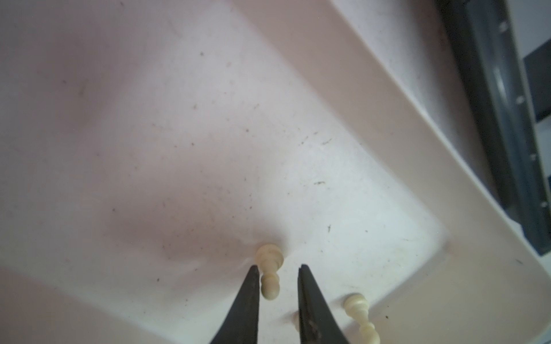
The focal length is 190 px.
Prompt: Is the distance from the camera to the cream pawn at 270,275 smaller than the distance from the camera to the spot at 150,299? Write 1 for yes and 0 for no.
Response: 1

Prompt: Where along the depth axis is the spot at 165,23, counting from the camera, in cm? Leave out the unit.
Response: 7.3

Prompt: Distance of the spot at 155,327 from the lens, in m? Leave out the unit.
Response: 0.124

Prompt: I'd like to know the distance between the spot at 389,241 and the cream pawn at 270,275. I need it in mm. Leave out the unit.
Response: 73

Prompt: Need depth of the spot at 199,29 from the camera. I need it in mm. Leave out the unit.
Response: 74

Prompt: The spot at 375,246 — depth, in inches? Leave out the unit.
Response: 4.5

